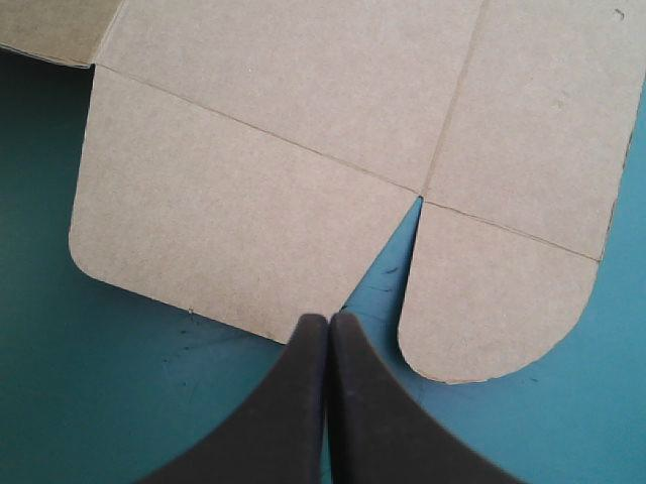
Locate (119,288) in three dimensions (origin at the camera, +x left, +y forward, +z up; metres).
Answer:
(0.103, 0.256, -0.036)

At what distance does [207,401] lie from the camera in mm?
246

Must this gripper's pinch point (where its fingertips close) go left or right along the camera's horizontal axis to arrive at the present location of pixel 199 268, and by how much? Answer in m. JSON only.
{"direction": "left", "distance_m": 0.061}

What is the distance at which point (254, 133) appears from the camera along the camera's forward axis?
26.5 centimetres

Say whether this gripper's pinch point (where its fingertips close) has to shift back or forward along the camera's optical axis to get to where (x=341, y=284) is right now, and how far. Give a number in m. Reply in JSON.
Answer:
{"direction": "forward", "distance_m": 0.131}

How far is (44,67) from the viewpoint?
281 mm

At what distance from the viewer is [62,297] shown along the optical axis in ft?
0.834

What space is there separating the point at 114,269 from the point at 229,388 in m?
0.081

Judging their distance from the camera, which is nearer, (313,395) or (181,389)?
(313,395)

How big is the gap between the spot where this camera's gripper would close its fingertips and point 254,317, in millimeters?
126

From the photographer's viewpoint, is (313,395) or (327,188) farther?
(327,188)

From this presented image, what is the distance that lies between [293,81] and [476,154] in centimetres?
11.0

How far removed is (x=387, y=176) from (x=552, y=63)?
0.403 feet

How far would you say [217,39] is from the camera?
0.275m

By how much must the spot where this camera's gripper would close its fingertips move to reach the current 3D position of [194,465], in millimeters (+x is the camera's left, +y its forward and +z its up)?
(17, -61, 2)

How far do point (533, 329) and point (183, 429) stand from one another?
0.181m

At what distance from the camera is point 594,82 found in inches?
11.50

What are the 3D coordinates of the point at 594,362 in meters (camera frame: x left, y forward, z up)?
(-0.140, 0.259, -0.074)

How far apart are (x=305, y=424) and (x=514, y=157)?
0.242 metres

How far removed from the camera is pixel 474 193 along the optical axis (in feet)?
0.896

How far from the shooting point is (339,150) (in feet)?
0.883

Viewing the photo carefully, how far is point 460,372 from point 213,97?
7.48 inches

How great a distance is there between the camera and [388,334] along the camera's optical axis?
25.7cm

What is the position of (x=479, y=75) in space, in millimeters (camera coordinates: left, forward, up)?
(-91, 289, 83)
